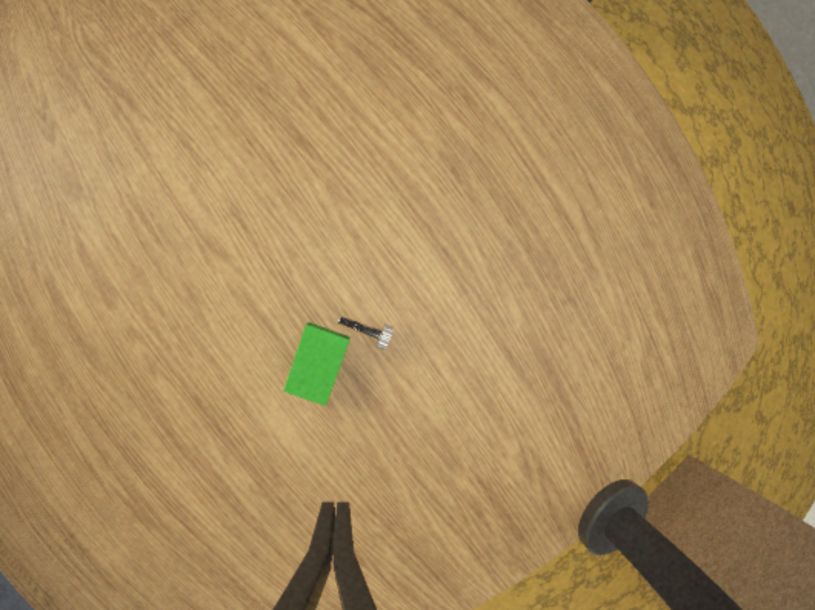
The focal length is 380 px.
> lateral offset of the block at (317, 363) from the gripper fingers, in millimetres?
21 to the left
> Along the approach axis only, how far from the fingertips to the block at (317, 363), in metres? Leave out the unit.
0.143
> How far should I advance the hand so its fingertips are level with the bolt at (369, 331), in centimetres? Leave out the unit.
15.4
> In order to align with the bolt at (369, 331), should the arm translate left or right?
right
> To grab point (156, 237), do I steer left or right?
left
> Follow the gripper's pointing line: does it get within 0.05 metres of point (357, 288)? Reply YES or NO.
NO
